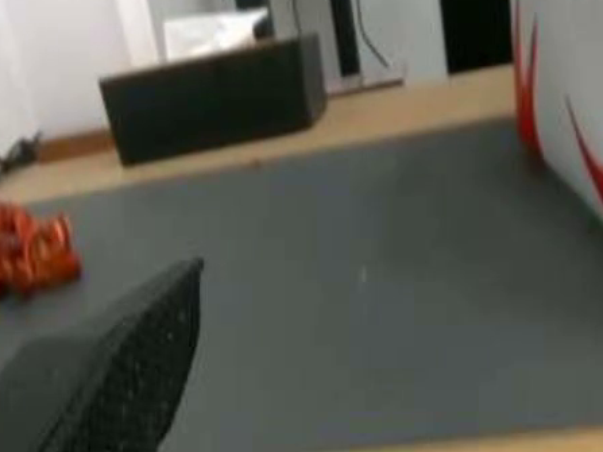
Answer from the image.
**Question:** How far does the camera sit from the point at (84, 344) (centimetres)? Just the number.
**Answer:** 9.4

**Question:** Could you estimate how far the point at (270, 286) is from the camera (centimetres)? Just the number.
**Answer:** 39.0

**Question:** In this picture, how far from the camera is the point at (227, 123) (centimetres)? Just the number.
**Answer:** 75.7

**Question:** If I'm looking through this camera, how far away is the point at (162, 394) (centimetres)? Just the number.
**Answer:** 10.6

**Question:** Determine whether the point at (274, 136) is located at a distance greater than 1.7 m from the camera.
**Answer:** No

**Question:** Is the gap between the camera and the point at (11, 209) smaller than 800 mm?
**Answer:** Yes

